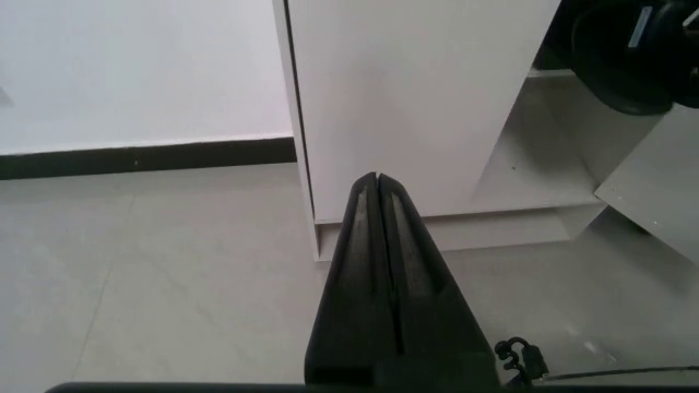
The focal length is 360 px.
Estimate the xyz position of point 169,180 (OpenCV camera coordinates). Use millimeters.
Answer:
(-403, -49, 801)

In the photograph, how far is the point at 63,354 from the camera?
1.948ft

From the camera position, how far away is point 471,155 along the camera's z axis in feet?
1.609

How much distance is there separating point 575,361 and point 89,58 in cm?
99.9

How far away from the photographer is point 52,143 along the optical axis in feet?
2.454

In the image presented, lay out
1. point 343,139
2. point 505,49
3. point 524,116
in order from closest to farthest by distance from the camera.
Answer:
point 505,49 → point 343,139 → point 524,116

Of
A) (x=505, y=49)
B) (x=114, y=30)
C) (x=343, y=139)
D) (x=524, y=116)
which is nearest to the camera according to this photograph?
(x=505, y=49)

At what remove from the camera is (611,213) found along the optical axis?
0.776m

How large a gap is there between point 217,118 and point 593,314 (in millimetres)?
824

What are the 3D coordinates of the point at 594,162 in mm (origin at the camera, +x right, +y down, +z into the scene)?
(440, -72, 622)

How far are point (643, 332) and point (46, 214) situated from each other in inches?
47.28

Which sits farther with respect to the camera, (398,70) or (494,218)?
(494,218)

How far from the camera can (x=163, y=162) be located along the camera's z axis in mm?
797

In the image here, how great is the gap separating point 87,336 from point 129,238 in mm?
193

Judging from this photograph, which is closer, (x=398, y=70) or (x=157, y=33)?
(x=398, y=70)

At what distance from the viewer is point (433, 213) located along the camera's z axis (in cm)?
59.0

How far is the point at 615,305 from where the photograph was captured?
25.79 inches

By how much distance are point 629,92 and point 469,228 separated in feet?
1.317

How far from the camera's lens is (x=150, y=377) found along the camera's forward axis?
1.831 ft

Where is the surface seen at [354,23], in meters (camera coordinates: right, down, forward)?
(0.007, -0.168, 0.331)

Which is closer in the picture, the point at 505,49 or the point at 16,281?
the point at 505,49

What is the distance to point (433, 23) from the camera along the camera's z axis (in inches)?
13.35

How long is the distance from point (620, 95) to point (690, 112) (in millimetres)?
189
